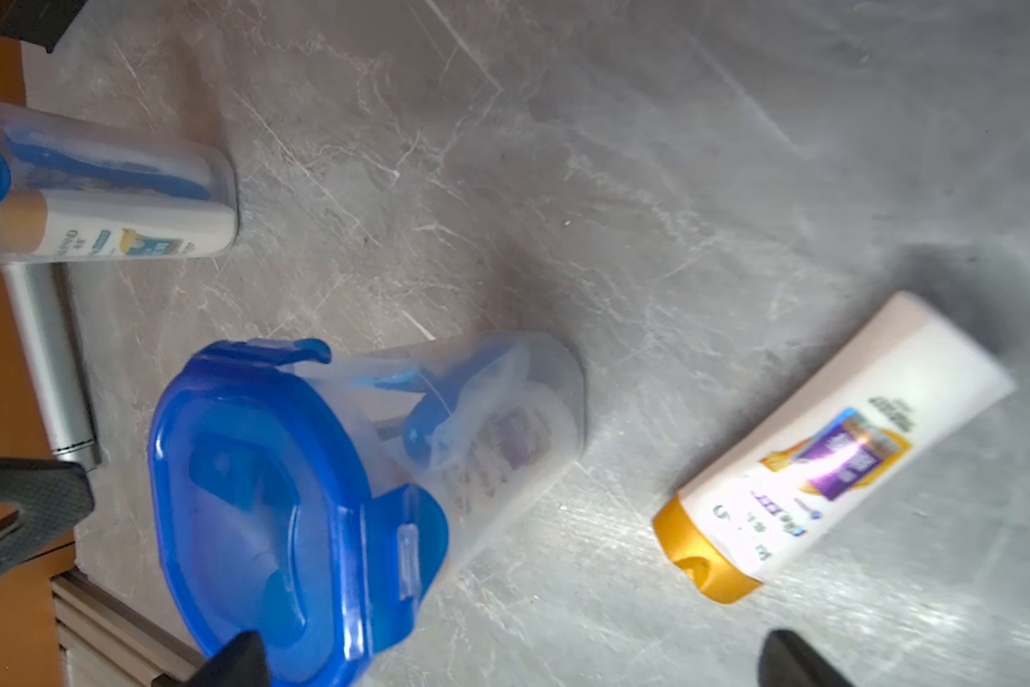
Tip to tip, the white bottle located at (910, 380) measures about 4.6 inches.
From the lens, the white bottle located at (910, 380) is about 6.5 inches away.
